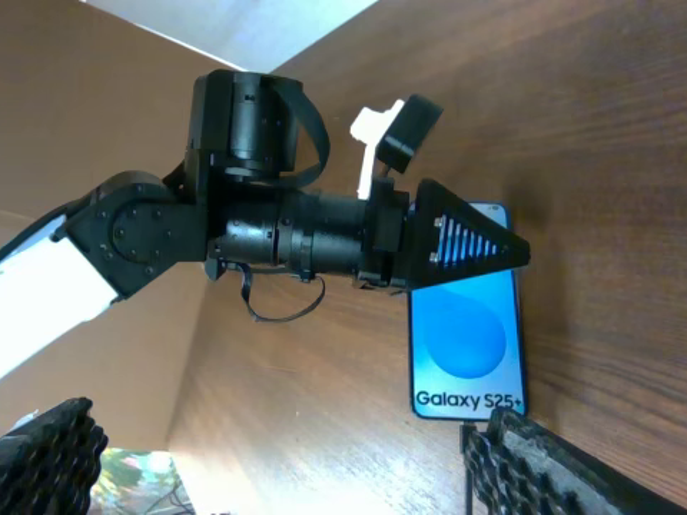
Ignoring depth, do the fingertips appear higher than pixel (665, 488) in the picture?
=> Yes.
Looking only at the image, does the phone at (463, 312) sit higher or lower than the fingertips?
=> Higher.
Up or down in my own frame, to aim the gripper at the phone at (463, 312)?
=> Down.
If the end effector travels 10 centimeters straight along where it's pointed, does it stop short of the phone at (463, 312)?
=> Yes.
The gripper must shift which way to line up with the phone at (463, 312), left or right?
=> Right.
